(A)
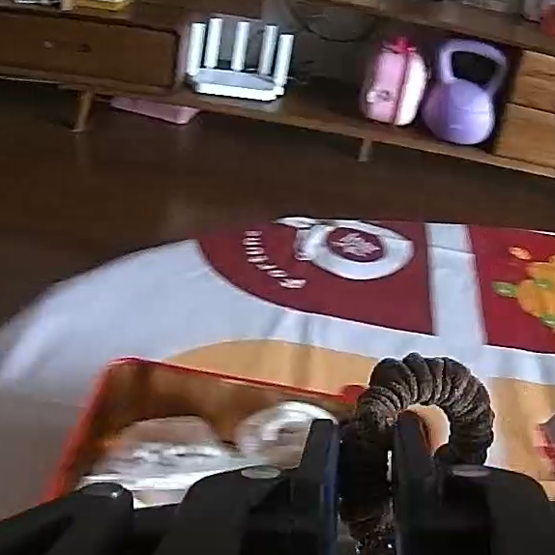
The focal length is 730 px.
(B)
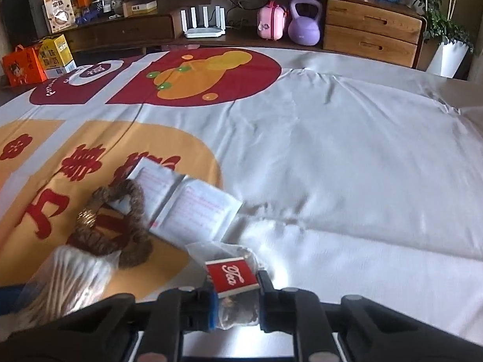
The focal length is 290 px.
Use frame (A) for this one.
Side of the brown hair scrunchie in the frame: right.
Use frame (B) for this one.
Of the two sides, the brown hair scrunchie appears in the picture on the left.
